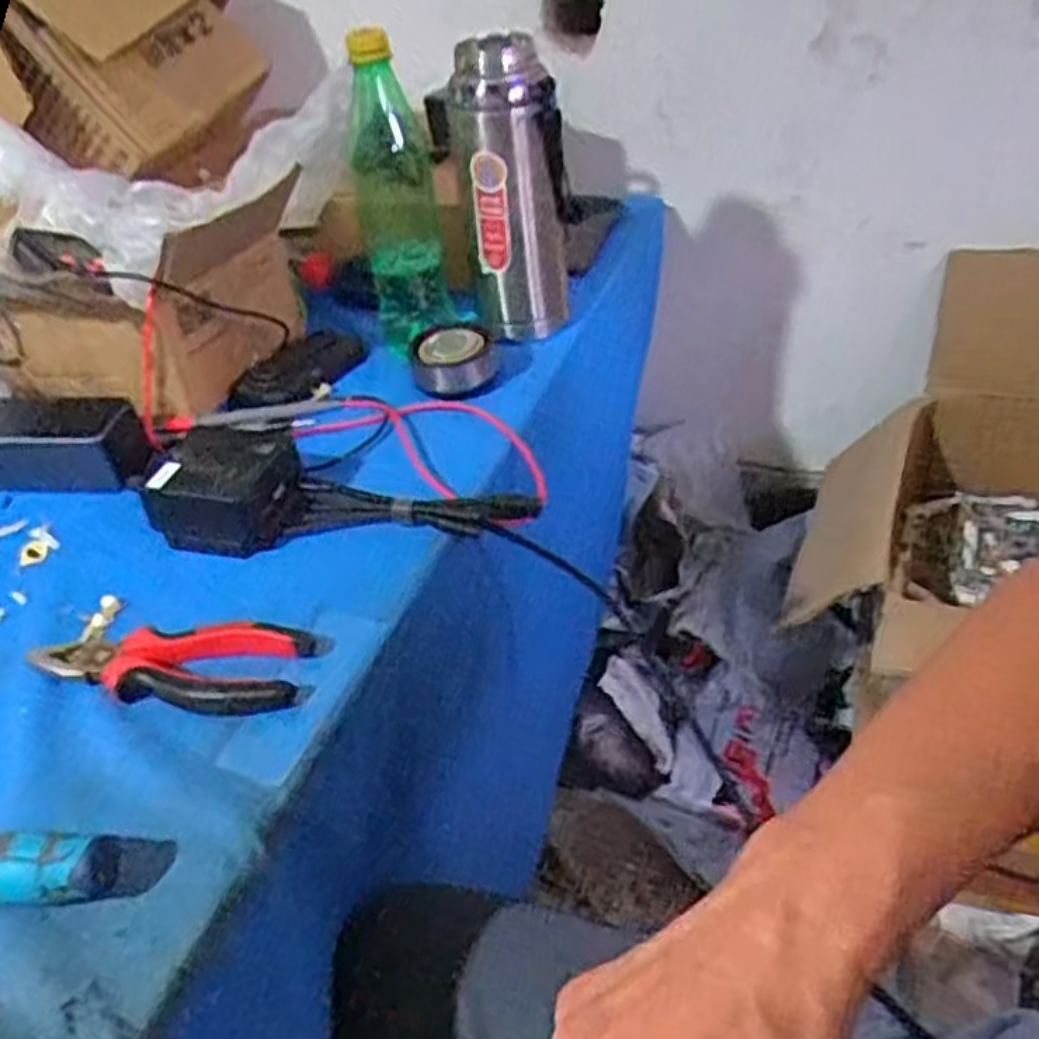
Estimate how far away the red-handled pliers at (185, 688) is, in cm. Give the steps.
Edges: (29, 661), (322, 642)
Real size parallel to the image plane ~ 16.0 cm
Apparent size = sqrt((322 - 29)**2 + (661 - 642)**2) = 294 px
Focal length ~ 940 px
Distance = focal length * real size / apparent size = 940 * 16.0 / 294 = 51.2 cm
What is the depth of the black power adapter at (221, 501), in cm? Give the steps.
Edges: (139, 493), (302, 493)
Real size parallel to the image plane ~ 10.5 cm
Apparent size = 302 - 139 = 163 px
Distance = focal length * real size / apparent size = 940 * 10.5 / 163 = 60.6 cm
